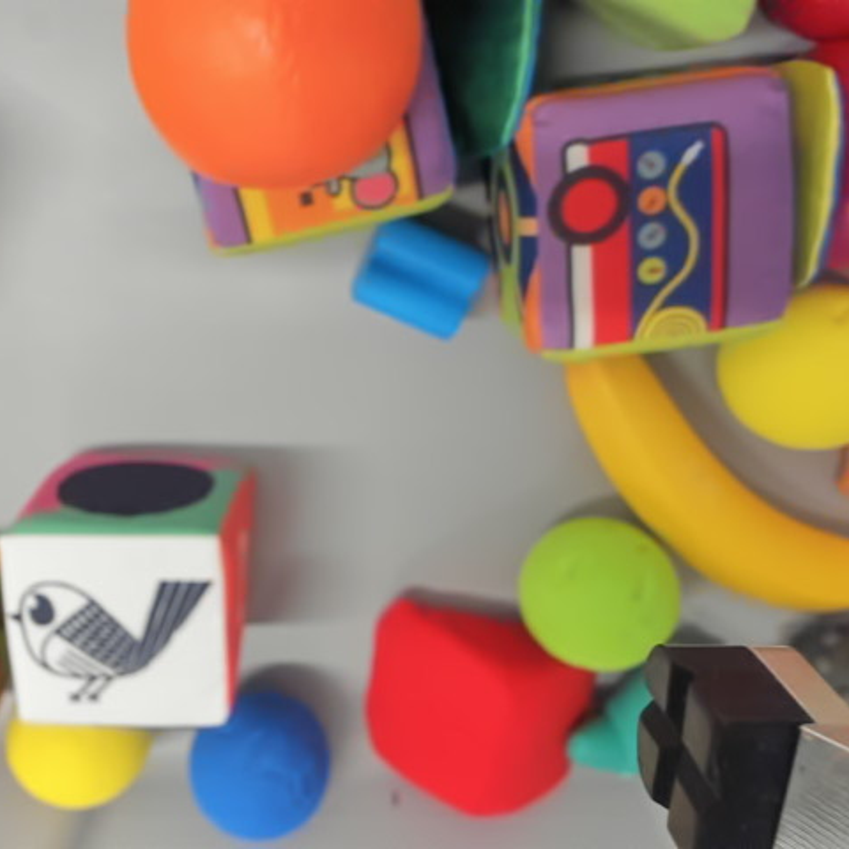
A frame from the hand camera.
If rows were numbered upward starting from the bottom edge, which of the blue ball located at (260,768) or the banana would be in a higher-numbered row?
The banana

If the blue ball located at (260,768) were stacked directly on top of the banana, which way would the blue ball located at (260,768) have to shift sideways in the image: left or right?
Right

Assuming the lens faces north, is the banana west or east of the large orange ball located at (269,92)?
East

If the image is read out row by row starting from the top, is the banana reached after the red block located at (473,711)?
No

For someone facing the lens head-on, which arm, left or right, would have to reach across their body to touch the green ball located at (598,584)?
Right

Adding atmospheric haze in post, where far objects fade toward gray, which of the large orange ball located at (269,92) or the blue ball located at (260,768) would keep more of its original color?
The large orange ball

